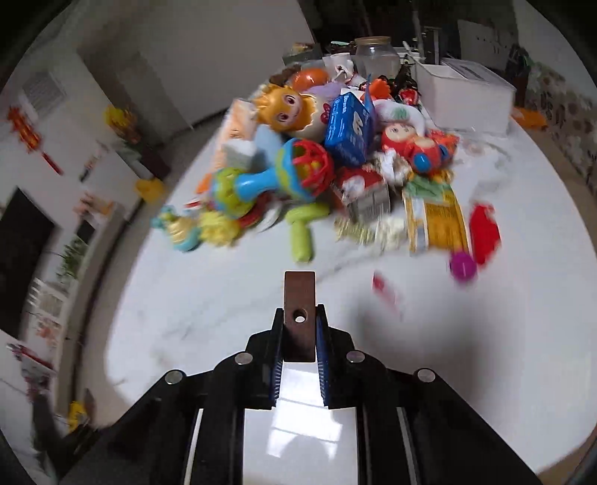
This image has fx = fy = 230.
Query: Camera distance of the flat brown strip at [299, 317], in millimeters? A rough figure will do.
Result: approximately 119 millimetres
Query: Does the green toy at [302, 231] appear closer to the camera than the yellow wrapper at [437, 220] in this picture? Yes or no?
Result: no
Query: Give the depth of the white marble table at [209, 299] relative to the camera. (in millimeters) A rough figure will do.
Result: approximately 270 millimetres
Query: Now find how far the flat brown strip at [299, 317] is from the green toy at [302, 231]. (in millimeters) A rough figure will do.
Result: approximately 156 millimetres
